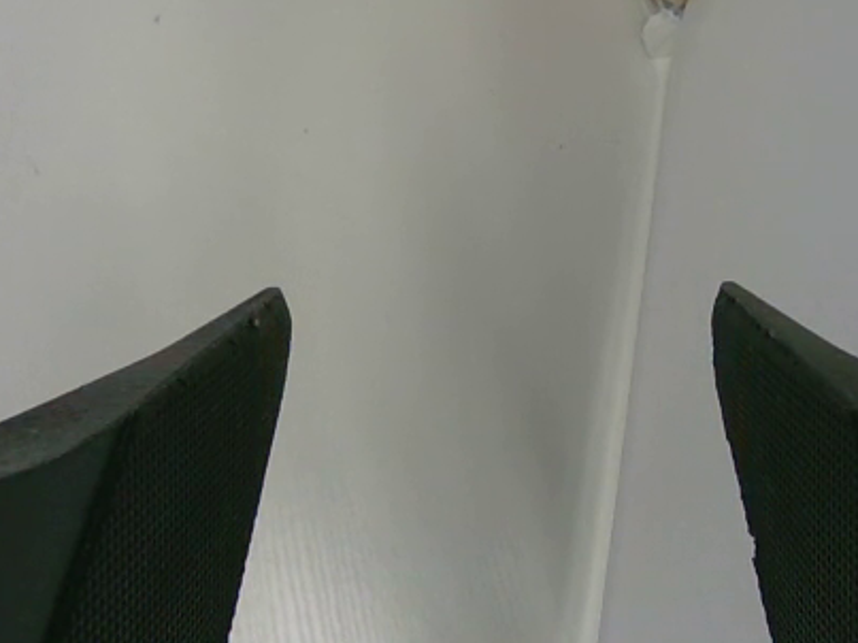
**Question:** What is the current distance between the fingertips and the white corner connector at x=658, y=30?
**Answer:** About 0.388 m

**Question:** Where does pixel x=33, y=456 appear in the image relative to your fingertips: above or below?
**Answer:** Below

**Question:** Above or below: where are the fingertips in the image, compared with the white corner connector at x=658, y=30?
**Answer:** Below

